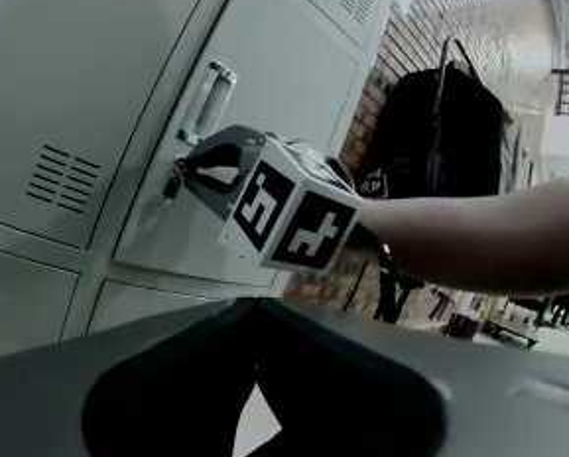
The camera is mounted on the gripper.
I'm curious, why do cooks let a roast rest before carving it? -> So it keeps its juices
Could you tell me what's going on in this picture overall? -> Someone's arm reaches in from the right, with a gripper-like tool carrying a patterned marker cube held up to a locker door near its handle. A bag hangs by a brick wall behind it, and the dark jaws of another gripper fill the bottom of the view. The whole scene looks tilted.
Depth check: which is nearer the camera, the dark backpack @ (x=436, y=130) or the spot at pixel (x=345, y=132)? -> spot at pixel (x=345, y=132)
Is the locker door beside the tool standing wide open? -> No, it looks shut.
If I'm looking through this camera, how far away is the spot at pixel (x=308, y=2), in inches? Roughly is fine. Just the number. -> 14
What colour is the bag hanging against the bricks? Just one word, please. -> Black
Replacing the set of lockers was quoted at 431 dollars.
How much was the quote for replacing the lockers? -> 431 dollars
